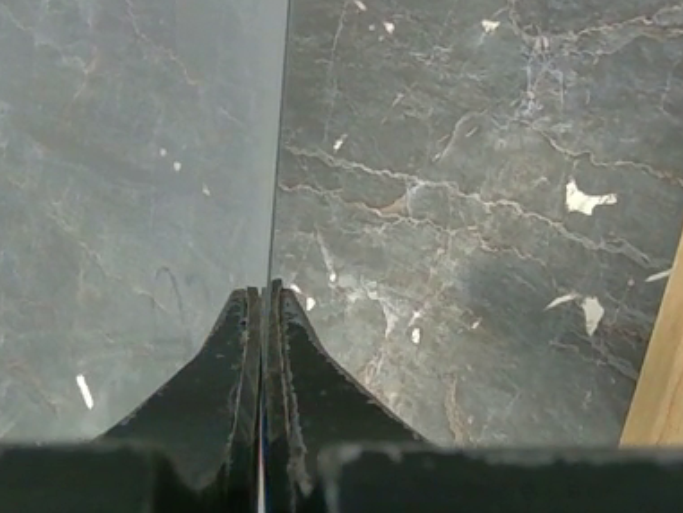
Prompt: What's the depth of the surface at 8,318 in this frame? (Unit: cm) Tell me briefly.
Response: The surface at 8,318 is at a depth of 27.3 centimeters.

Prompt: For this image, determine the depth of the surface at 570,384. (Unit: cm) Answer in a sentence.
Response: Looking through the camera, the surface at 570,384 is about 17.9 centimeters away.

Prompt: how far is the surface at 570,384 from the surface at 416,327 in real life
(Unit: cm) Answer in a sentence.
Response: As the crow flies, the surface at 416,327 to the surface at 570,384 is 3.8 centimeters.

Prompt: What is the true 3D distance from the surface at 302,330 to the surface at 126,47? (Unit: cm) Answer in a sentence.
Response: The surface at 302,330 and the surface at 126,47 are 15.8 centimeters apart.

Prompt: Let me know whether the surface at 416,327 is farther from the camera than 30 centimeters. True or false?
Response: false

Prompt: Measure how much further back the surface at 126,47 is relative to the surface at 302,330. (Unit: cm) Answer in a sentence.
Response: The depth of the surface at 126,47 minus the depth of the surface at 302,330 comes out to 12.2 centimeters.

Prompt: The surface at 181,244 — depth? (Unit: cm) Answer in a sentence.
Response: The range from the camera to the surface at 181,244 is 23.2 centimeters.

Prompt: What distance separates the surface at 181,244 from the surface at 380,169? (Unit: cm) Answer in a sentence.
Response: The direct distance between the surface at 181,244 and the surface at 380,169 works out to 6.9 centimeters.

